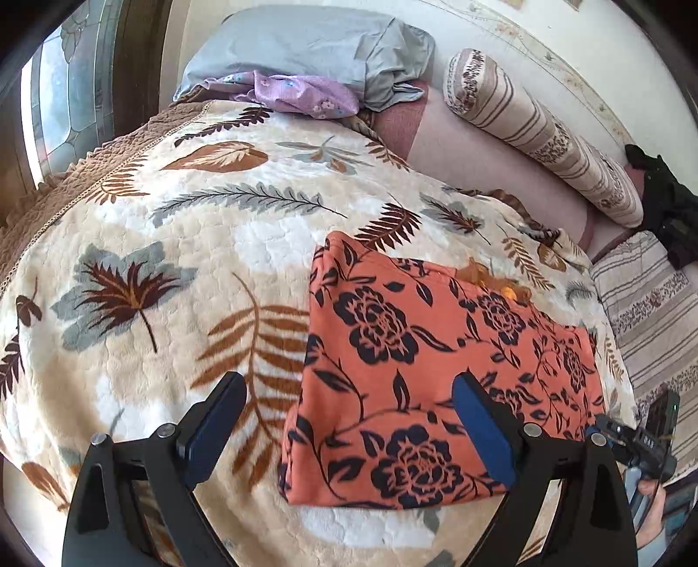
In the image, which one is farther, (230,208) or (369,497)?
(230,208)

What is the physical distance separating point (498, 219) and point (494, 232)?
7.7cm

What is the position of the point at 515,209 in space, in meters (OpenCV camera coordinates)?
(0.425, -0.228, 0.553)

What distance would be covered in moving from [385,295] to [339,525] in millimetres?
200

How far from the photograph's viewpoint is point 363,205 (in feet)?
1.209

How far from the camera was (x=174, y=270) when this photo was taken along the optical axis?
0.689ft

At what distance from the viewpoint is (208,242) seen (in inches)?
9.55

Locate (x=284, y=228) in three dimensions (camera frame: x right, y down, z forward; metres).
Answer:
(-0.072, -0.081, 0.291)

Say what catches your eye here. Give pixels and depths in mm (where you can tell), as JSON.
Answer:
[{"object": "leaf-print blanket", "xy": [175, 227], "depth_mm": 241}, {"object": "orange floral garment", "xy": [419, 371], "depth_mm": 210}, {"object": "striped bolster", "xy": [537, 131], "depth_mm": 391}, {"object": "purple floral cloth", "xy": [301, 94], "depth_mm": 401}, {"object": "grey pillow", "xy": [314, 44]}]

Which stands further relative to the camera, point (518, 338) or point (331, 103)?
point (331, 103)

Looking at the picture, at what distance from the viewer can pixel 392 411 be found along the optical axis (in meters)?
0.178

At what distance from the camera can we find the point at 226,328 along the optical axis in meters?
0.196

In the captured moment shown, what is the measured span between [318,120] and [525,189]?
54.0 centimetres

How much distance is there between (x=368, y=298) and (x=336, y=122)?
1.536 feet

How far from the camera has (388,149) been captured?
51.7 centimetres

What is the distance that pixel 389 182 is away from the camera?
1.478 feet

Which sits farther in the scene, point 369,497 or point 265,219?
point 265,219

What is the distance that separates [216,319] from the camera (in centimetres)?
19.8
